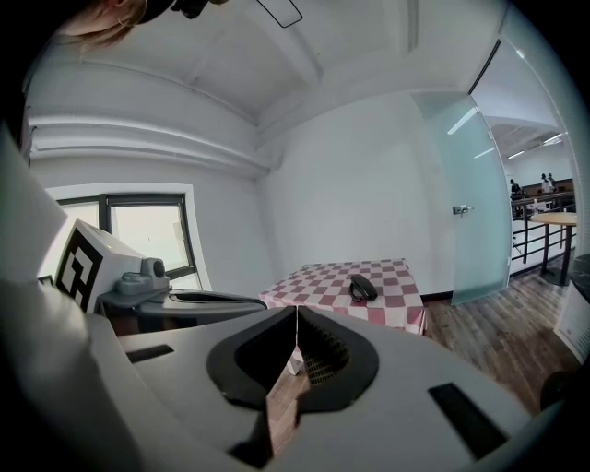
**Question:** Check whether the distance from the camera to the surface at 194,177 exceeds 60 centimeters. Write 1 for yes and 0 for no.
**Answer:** 1

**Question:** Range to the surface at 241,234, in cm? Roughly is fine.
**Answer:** 177 centimeters

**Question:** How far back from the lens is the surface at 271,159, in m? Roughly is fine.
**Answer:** 1.95 meters

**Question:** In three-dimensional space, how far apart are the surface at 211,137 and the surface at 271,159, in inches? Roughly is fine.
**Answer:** 39 inches

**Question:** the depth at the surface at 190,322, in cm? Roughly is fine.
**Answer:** 7 centimeters

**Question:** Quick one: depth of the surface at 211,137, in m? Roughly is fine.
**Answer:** 1.09 meters

